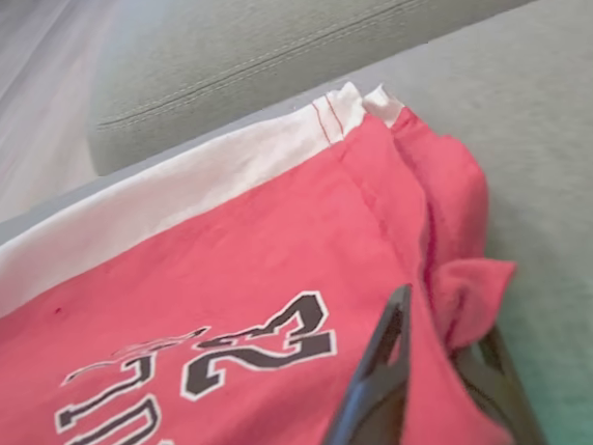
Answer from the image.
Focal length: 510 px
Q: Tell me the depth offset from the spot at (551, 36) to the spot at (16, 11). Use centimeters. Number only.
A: 248.6
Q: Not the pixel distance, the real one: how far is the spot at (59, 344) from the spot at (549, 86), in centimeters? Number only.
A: 18.2
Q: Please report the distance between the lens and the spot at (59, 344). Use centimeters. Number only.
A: 18.0
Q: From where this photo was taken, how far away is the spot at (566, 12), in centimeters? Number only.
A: 20.2
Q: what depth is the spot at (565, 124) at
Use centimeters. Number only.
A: 14.8
